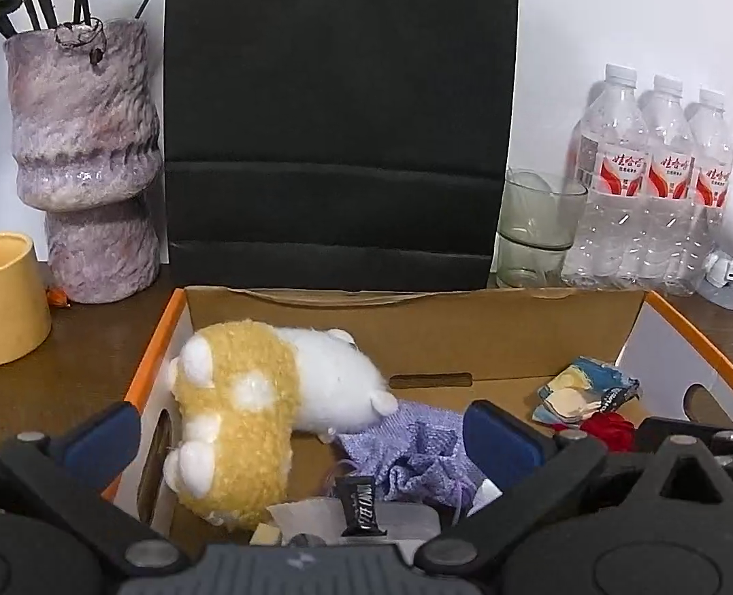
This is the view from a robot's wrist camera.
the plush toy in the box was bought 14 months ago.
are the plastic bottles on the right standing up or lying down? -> they're all standing upright.
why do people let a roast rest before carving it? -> resting lets the juices settle back into the meat so fewer run out when it's cut.
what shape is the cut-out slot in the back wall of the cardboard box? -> it's a long, narrow horizontal slot.
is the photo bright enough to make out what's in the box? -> yes, the scene is lit well enough to see the things in the box.
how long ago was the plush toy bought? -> 14 months ago
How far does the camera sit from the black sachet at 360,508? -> 188 mm
